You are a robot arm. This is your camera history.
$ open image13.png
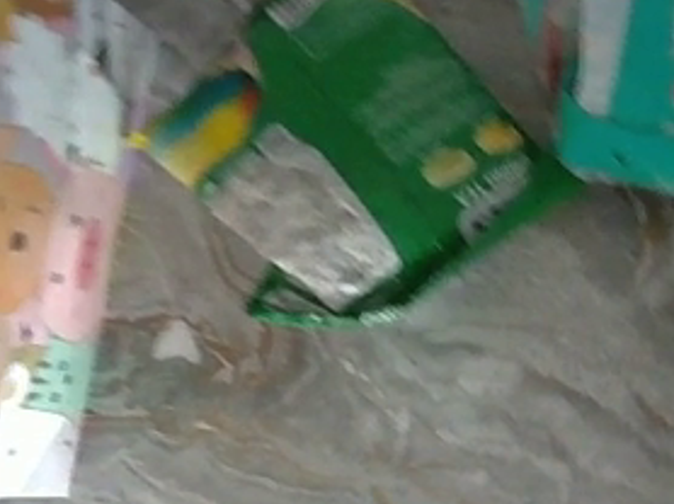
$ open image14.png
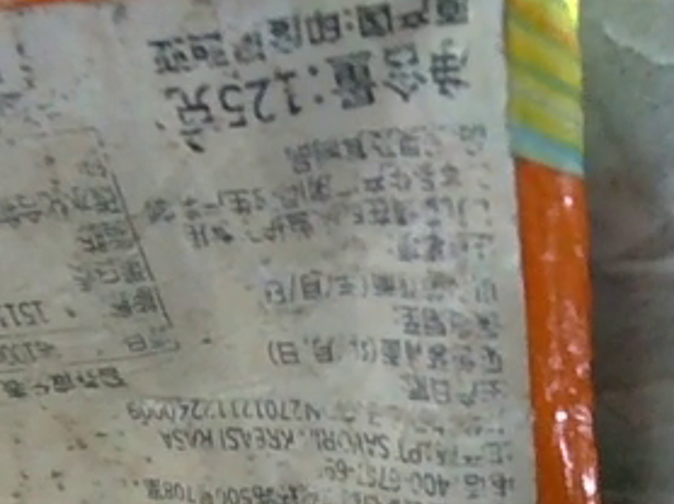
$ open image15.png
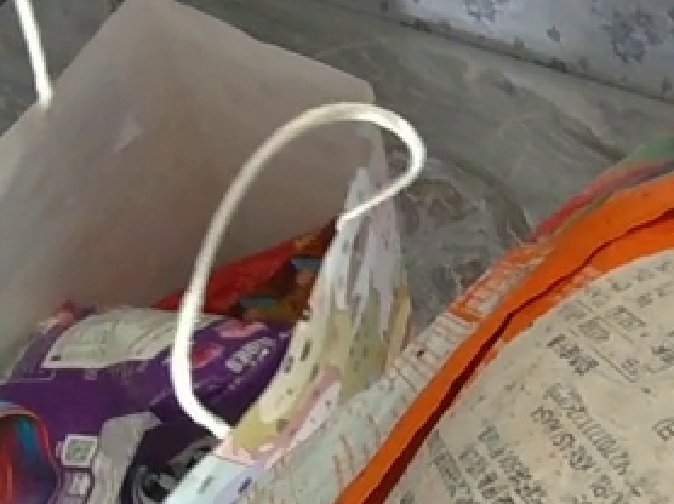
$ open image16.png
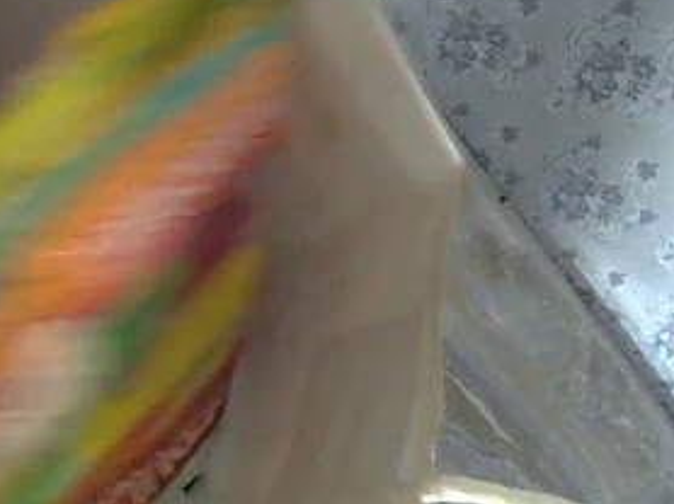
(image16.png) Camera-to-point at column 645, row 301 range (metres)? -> The point at column 645, row 301 sits 0.590 metres from the camera.
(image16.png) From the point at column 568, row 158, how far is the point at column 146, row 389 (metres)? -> The point at column 146, row 389 lies at a distance from the point at column 568, row 158 of about 0.435 metres.
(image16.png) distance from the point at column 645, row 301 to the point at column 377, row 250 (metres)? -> A straight line from the point at column 645, row 301 to the point at column 377, row 250 would be 0.441 metres long.
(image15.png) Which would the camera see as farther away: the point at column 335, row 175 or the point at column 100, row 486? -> Of the two, the point at column 335, row 175 and the point at column 100, row 486, the farther is the point at column 335, row 175.
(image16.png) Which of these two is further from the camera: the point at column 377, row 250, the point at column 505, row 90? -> Comparing how far the point at column 377, row 250 and the point at column 505, row 90 are from the camera, the farther is the point at column 505, row 90.
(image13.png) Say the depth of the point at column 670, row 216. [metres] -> The point at column 670, row 216 is at a depth of 0.340 metres.
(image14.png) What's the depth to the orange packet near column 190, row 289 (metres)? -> The distance from the camera to the orange packet near column 190, row 289 is 0.071 metres.
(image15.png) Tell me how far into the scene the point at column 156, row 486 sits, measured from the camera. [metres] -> As far as I can tell, the point at column 156, row 486 is 0.288 metres from the camera.
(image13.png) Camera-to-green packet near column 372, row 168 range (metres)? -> The green packet near column 372, row 168 lies at roughly 0.337 metres from the camera.
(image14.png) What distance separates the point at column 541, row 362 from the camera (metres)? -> Looking through the camera, the point at column 541, row 362 is about 0.067 metres away.
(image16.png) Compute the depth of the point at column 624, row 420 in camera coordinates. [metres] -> The scene depth at the point at column 624, row 420 is 0.582 metres.
